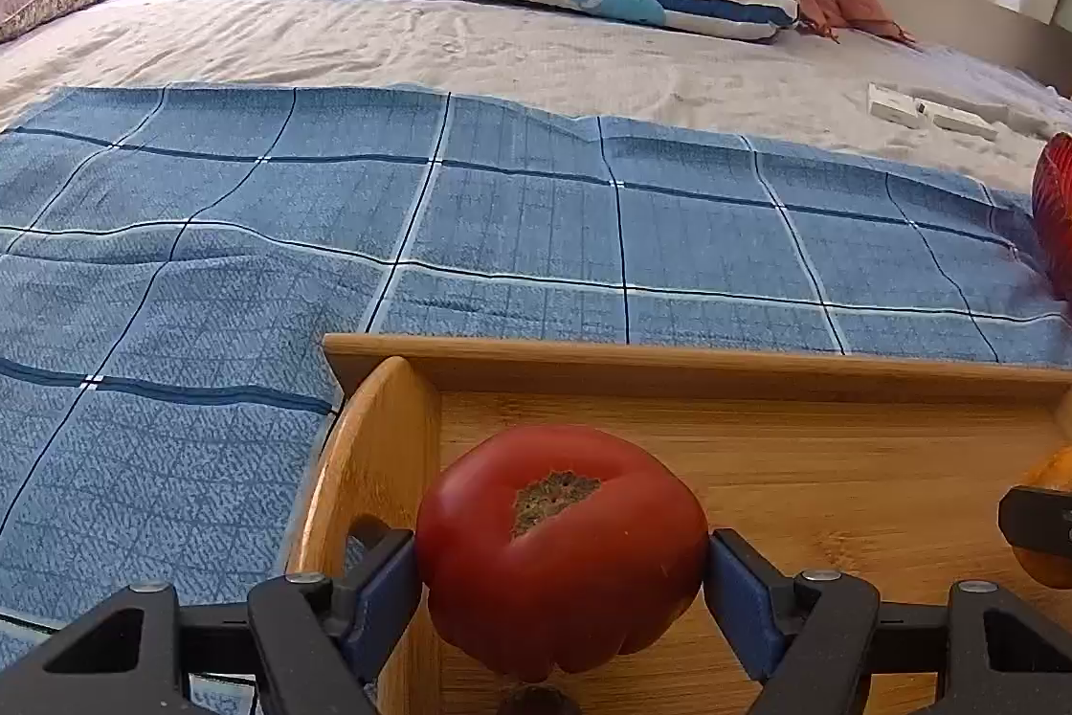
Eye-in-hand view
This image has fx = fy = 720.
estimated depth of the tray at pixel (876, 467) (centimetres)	25.9
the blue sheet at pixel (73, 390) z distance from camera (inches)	9.2
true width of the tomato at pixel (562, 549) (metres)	0.059
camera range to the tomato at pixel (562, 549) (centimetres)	13.1
